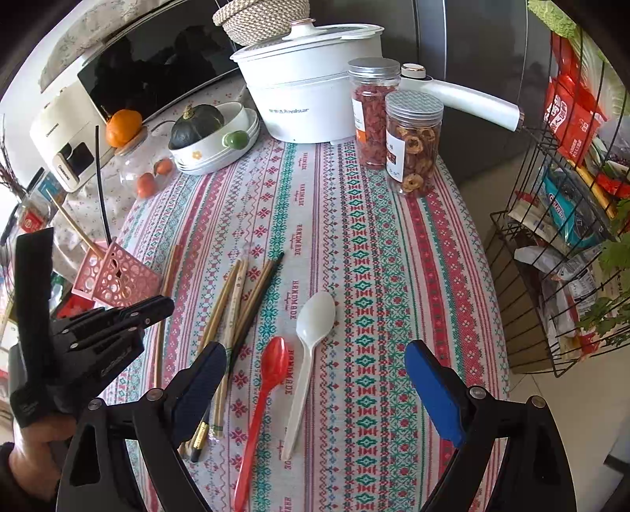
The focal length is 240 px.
Which is closest to the camera between the surface at (300,162) and the surface at (346,86)?
Answer:
the surface at (346,86)
Range to the surface at (416,267), in cm?
Answer:
22.4 cm
what depth is the surface at (419,95) at
Measure in cm.
Answer:
17.5 cm
How much is the distance from the surface at (388,467) to the surface at (419,95), in cm?
Answer:
33.8 cm
How far does the surface at (314,113) lie from the point of view of this shot, in cm?
Answer:
27.5 cm
how far the surface at (416,267) from the surface at (300,162)
Measure in cm.
Answer:
22.5 cm
